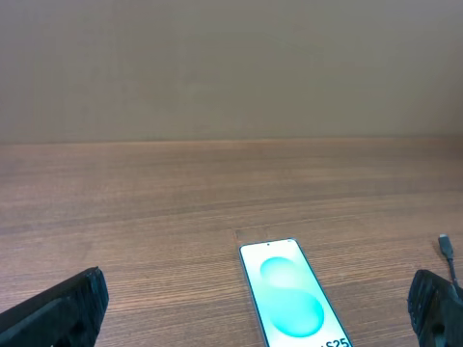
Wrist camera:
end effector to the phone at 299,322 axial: 0.12m.
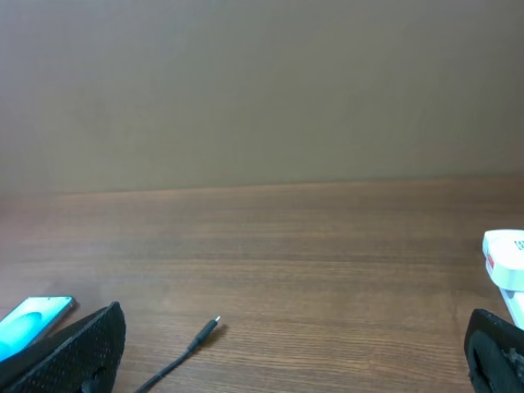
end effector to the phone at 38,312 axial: 0.23m.
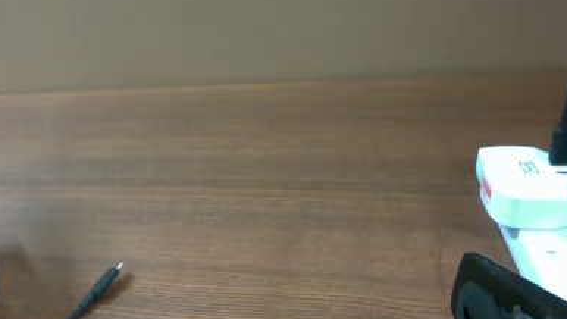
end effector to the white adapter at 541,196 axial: 0.17m.
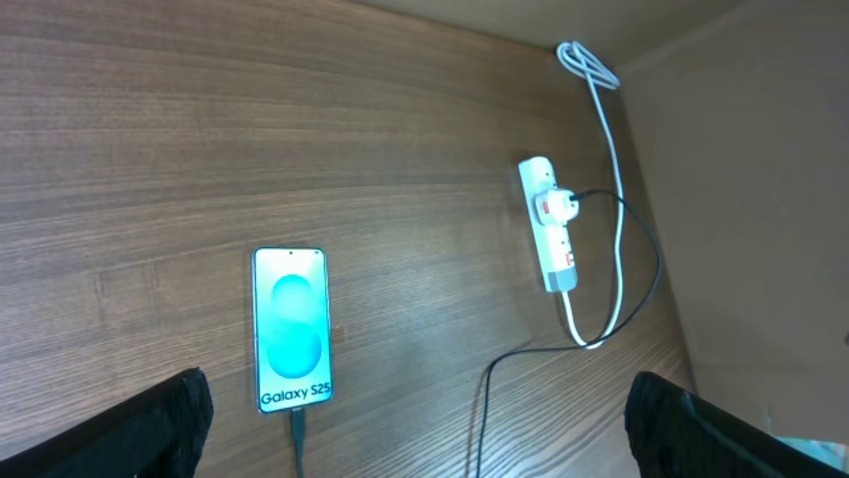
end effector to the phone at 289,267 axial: 0.28m.
